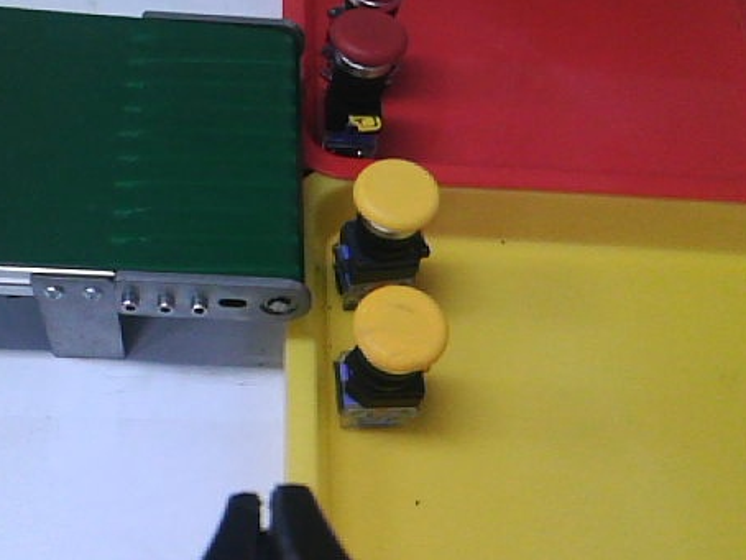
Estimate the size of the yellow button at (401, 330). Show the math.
Actual span ≈ 3.7 cm
Edges: (354, 330), (447, 330)
Span in the image = 447 - 354 = 93 px
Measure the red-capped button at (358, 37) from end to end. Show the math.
Actual span ≈ 3.7 cm
Edges: (329, 37), (406, 37)
Span in the image = 406 - 329 = 77 px
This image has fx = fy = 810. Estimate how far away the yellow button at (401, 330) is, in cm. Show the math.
Depth = focal length * actual span / span in the image = 810 * 3.7 / 93 = 32.2 cm
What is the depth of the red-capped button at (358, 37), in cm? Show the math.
Depth = focal length * actual span / span in the image = 810 * 3.7 / 77 = 38.9 cm
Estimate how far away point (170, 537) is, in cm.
34.6
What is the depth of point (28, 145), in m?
0.356
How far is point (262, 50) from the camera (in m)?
0.395
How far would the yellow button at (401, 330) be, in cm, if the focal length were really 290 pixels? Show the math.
Depth = focal length * actual span / span in the image = 290 * 3.7 / 93 = 11.5 cm
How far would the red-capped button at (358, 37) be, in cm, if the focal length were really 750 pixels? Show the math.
Depth = focal length * actual span / span in the image = 750 * 3.7 / 77 = 36.0 cm
